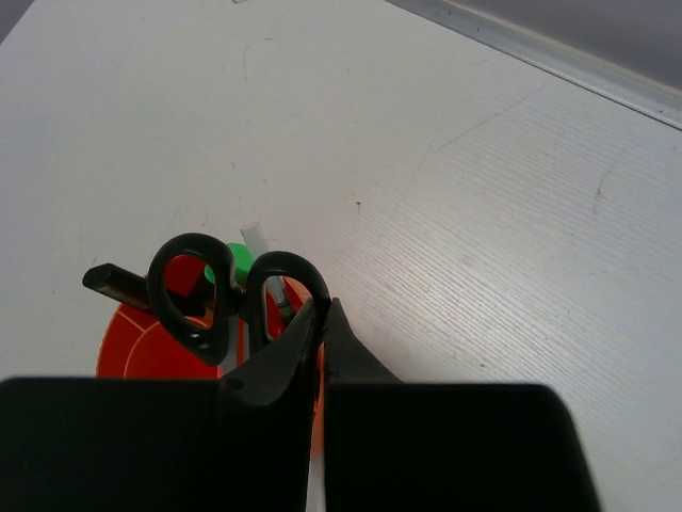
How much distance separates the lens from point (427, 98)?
1.125ft

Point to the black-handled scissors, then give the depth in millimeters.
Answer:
(234, 308), 145 millimeters

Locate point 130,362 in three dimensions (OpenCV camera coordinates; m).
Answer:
(-0.114, 0.054, 0.224)

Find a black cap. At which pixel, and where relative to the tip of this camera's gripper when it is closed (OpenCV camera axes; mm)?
(112, 282), offset (-119, -6, 78)

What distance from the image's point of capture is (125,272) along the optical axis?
0.771 feet

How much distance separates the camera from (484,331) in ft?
0.960

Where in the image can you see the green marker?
(239, 259)

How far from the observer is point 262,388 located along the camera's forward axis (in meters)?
0.074

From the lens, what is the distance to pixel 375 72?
361mm

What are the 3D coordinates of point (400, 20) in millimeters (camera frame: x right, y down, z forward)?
(52, -213, 365)

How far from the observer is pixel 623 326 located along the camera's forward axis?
27.1cm

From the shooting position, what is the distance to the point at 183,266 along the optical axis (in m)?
0.245

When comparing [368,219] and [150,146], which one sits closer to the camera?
[368,219]

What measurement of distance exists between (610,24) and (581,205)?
132 millimetres

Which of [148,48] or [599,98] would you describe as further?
[148,48]

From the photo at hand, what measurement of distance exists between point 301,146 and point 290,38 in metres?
0.115

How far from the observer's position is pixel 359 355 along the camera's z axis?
0.309 feet

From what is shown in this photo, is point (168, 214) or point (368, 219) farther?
point (168, 214)

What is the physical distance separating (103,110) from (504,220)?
415mm

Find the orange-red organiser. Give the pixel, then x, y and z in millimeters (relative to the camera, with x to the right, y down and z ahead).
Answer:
(140, 348), at (-109, 47, 225)

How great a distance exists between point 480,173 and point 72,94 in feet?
1.446
